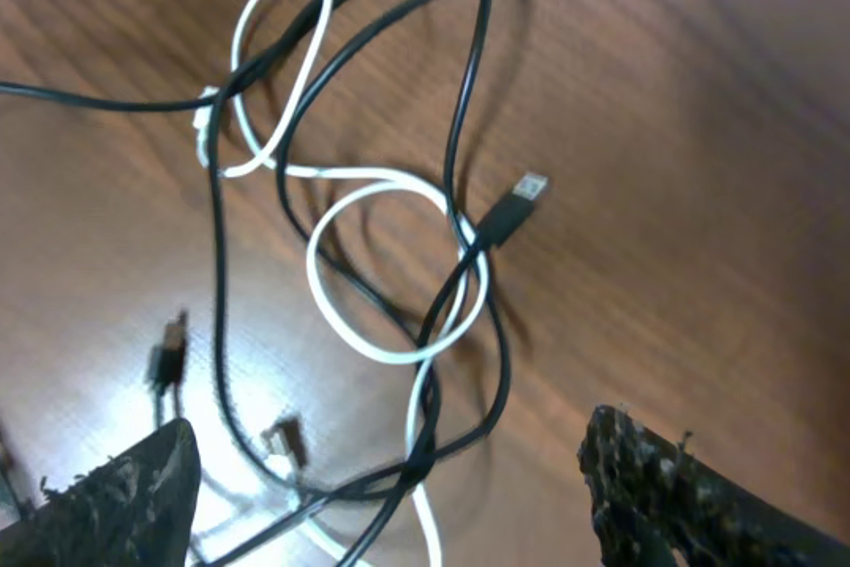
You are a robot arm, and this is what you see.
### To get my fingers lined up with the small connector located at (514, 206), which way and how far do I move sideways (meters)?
right: 0.064

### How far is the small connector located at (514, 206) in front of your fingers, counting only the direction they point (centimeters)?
16.4

